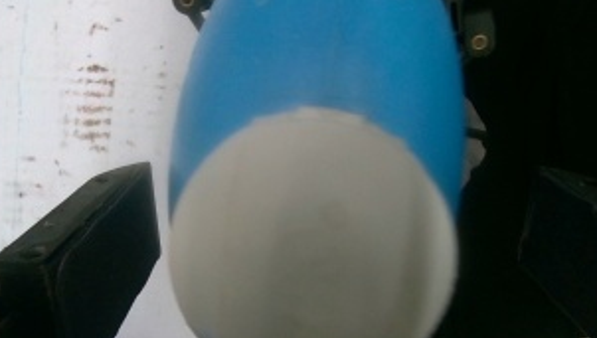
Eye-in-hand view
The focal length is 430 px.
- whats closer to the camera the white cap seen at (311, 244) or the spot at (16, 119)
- The white cap seen at (311, 244).
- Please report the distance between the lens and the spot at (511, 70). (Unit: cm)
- 44.2cm.
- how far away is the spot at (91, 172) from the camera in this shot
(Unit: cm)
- 36.3cm.
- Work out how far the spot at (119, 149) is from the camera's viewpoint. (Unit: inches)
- 14.2in.
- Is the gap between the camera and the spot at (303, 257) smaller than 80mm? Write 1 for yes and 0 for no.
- 1
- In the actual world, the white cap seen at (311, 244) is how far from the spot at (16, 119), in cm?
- 38.7cm.
